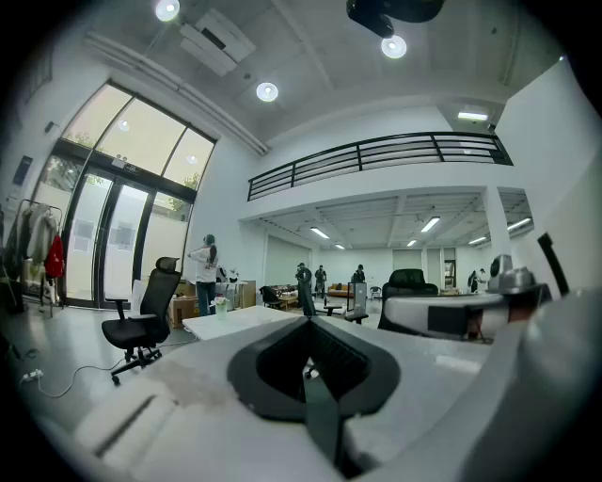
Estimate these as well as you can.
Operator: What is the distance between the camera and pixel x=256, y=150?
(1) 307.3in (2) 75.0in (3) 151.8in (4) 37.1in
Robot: 3
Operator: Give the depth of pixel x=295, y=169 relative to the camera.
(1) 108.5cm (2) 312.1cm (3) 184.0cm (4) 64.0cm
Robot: 2
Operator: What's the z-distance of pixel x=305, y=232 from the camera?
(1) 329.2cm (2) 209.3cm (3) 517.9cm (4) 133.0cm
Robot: 3
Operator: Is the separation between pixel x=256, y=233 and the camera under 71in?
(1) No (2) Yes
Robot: 1
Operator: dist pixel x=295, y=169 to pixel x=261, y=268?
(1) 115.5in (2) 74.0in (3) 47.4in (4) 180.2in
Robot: 1
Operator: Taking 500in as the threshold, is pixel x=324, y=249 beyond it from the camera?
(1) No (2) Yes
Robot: 1
